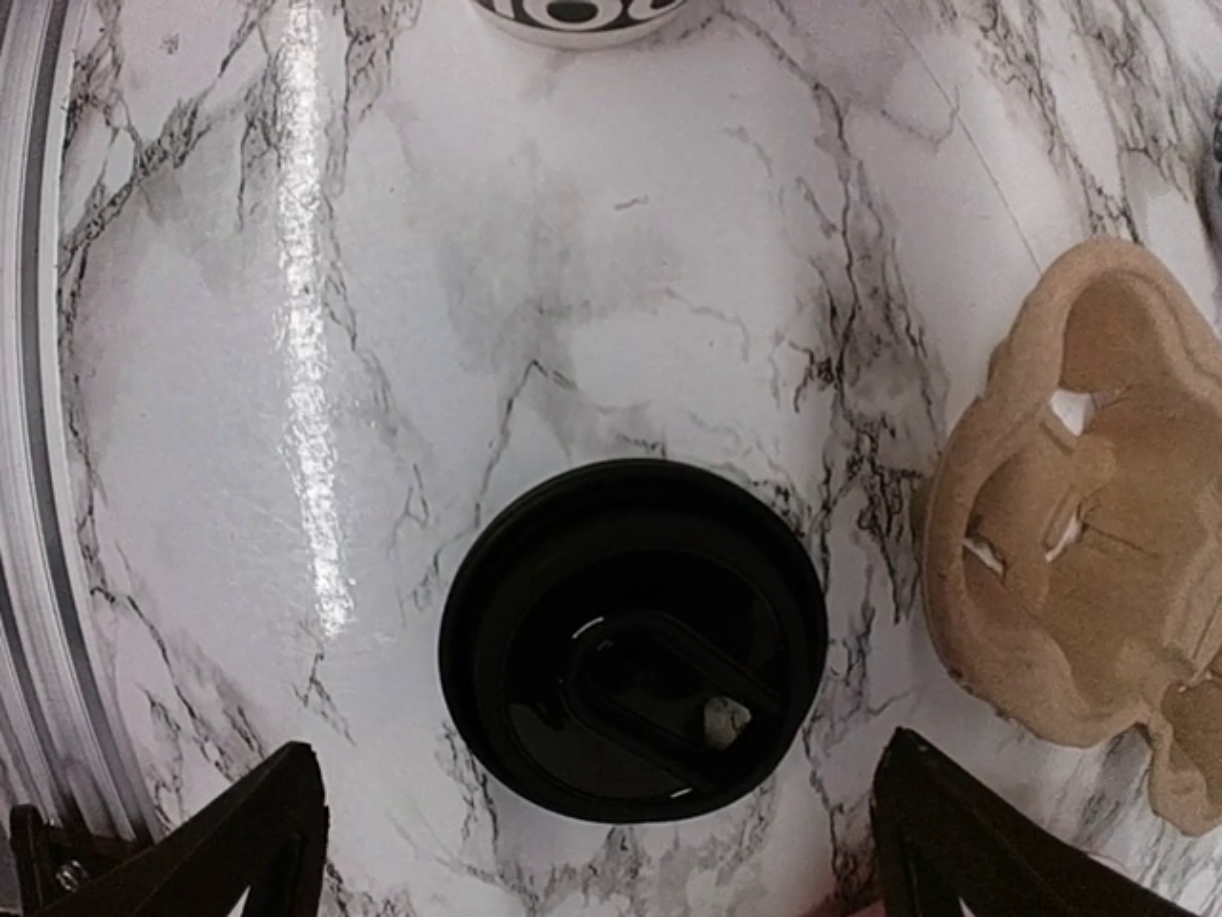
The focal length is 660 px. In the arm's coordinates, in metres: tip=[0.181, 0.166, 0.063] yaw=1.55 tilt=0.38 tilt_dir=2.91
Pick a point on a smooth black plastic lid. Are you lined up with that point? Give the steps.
Smooth black plastic lid: pixel (634, 625)
Spot straight below the gripper: (586, 698)
Gap right in the picture ≈ 0.010 m
Gap up in the picture ≈ 0.015 m
Picture right, in the arm's axes = (cos(yaw), sin(yaw)) = (cos(1.55), sin(1.55)) = (0.021, 1.000)
Picture up, in the arm's axes = (-sin(yaw), cos(yaw)) = (-1.000, 0.021)
Move = gap right * picture right + gap up * picture up = 0.010 * (0.021, 1.000) + 0.015 * (-1.000, 0.021) = (-0.015, 0.010) m
Goal = tip + move = (0.181, 0.166) + (-0.015, 0.010) = (0.166, 0.176) m
Length of the move = sqrt((-0.015)^2 + 0.010^2) = 0.018 m
Lined up (within 0.02 m)? 0.018 < 0.02, so yes
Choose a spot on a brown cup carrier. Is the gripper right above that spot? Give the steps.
Brown cup carrier: pixel (1072, 545)
Spot straight below the gripper: (586, 698)
Gap right in the picture ≈ 0.138 m
Gap up in the picture ≈ 0.020 m
Picture right, in the arm's axes = (cos(yaw), sin(yaw)) = (cos(1.55), sin(1.55)) = (0.021, 1.000)
Picture up, in the arm's axes = (-sin(yaw), cos(yaw)) = (-1.000, 0.021)
Move = gap right * picture right + gap up * picture up = 0.138 * (0.021, 1.000) + 0.020 * (-1.000, 0.021) = (-0.017, 0.138) m
Goal = tip + move = (0.181, 0.166) + (-0.017, 0.138) = (0.164, 0.304) m
Length of the move = sqrt((-0.017)^2 + 0.138^2) = 0.139 m
Lined up (within 0.02 m)? 0.139 >= 0.02, so no
